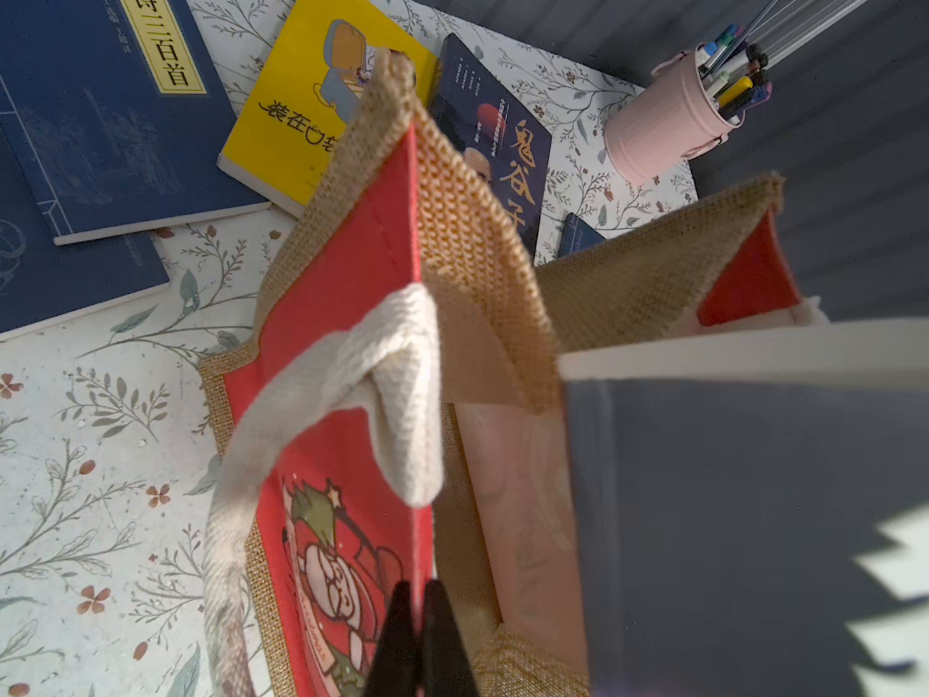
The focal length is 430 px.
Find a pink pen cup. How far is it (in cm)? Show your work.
Location: (667, 128)
Opposite edges: (641, 92), (687, 158)
Size in pixels = sqrt((687 - 641)^2 + (158 - 92)^2) = 80 px
Real size: about 9.0 cm
Distance from the camera = focal length * real size / size in pixels = 430 * 9.0 / 80 = 48.4 cm
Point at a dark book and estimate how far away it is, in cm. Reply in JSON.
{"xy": [498, 135], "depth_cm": 41.7}
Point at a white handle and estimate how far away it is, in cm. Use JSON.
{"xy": [371, 366], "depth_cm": 7.9}
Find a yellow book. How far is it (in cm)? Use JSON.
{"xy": [303, 103], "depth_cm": 32.3}
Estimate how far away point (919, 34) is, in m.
0.463
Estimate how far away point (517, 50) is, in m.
0.495
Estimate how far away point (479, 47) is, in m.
0.463
